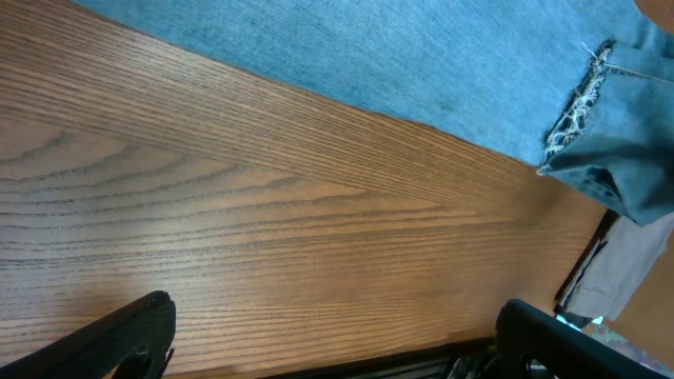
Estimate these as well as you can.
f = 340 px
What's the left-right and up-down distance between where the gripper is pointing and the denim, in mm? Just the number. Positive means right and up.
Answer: [115, 38]
